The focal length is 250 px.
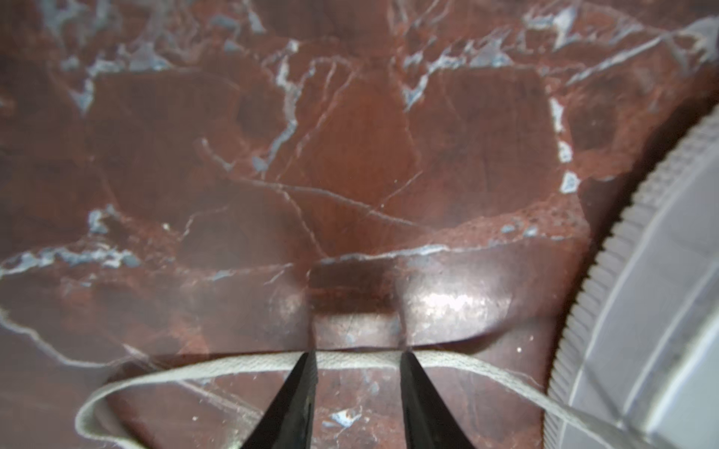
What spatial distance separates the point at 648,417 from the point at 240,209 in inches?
5.20

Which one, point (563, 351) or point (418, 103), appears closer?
point (418, 103)

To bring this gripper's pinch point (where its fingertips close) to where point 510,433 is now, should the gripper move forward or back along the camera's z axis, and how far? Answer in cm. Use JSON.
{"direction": "forward", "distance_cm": 2.2}

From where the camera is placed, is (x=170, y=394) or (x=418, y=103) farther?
(x=170, y=394)

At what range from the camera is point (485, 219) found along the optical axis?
0.267ft

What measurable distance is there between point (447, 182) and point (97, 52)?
0.330ft

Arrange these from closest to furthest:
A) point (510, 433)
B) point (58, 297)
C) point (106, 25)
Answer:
1. point (106, 25)
2. point (58, 297)
3. point (510, 433)

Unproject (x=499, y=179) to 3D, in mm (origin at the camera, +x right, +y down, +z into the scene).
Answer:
(43, -13, 77)

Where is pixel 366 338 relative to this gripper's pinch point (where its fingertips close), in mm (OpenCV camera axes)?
(4, -10, 3)

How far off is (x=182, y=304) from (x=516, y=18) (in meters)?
0.13

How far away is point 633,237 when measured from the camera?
0.07 m

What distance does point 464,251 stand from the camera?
85 mm

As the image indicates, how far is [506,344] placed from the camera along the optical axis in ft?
0.32

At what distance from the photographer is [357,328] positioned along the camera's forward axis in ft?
0.31

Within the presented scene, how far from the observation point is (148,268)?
8.6 cm

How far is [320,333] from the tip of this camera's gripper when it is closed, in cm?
1.8

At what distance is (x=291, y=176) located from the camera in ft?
0.25

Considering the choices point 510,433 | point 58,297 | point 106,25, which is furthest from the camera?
point 510,433

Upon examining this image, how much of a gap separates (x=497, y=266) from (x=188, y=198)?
0.10 metres

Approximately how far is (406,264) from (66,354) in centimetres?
13.5

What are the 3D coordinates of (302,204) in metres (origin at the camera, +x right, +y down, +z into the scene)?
(-0.017, -0.006, 0.079)

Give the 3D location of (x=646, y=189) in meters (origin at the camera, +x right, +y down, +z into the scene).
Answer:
(0.084, -0.009, 0.073)

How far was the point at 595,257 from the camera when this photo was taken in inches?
3.41

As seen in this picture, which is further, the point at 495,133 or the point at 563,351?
the point at 563,351

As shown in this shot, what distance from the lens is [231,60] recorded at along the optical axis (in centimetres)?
6.6

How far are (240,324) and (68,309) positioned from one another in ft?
0.20

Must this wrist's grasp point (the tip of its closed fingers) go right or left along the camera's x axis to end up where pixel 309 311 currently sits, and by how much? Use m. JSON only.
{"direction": "left", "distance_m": 0.017}
